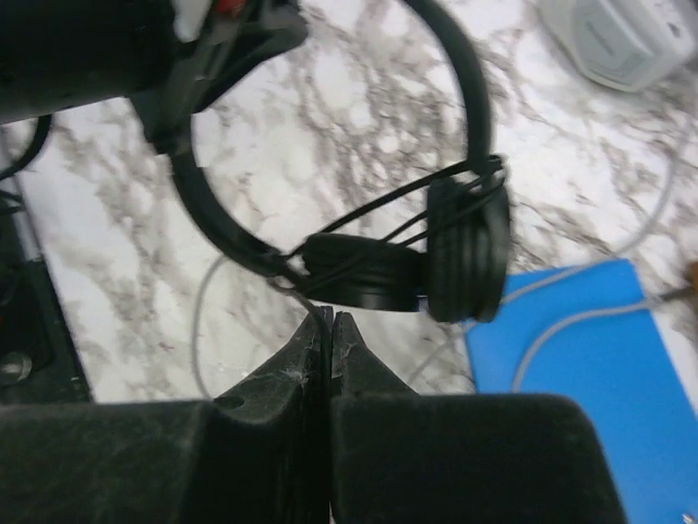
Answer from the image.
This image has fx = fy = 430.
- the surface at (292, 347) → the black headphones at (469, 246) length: 10.3 centimetres
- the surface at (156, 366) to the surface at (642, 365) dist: 41.9 centimetres
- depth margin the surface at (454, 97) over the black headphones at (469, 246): 26.2 centimetres
